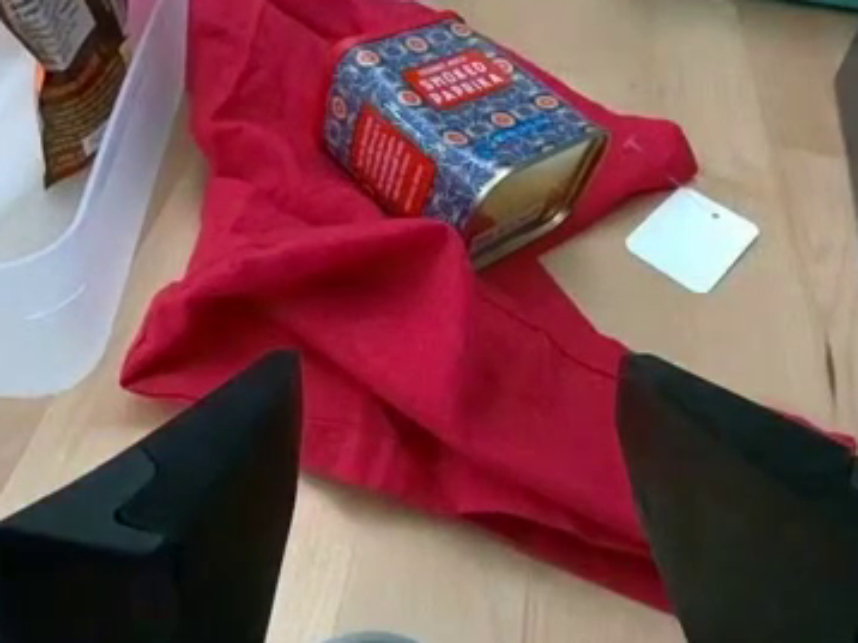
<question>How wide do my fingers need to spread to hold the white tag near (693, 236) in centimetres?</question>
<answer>3.3</answer>
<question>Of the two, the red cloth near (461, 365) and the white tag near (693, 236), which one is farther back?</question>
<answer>white tag</answer>
